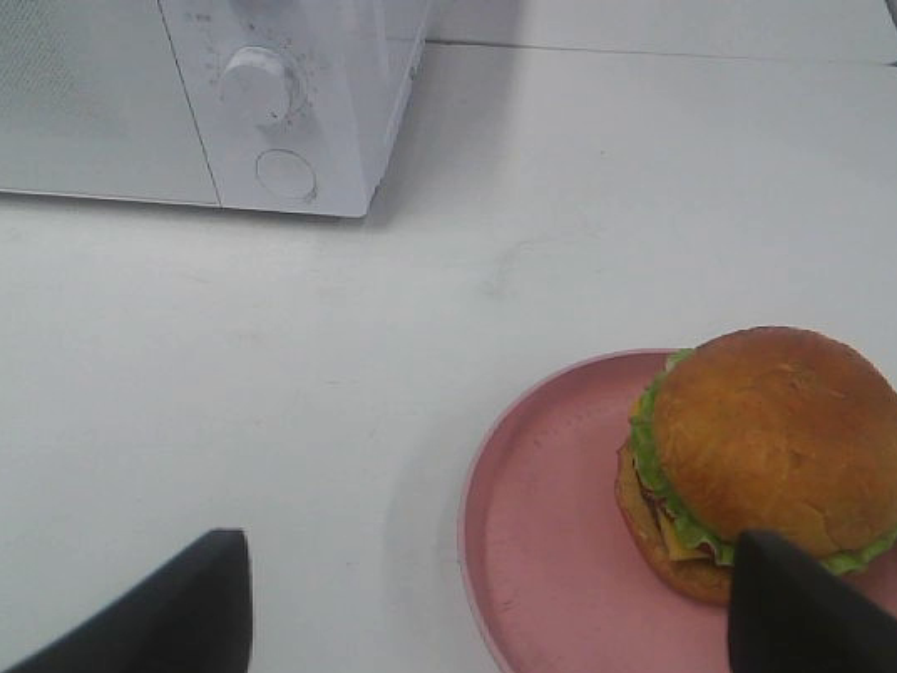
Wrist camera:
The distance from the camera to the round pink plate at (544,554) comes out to 388 millimetres.
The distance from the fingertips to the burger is 217 millimetres.
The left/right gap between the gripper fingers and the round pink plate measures 28 millimetres to the right.
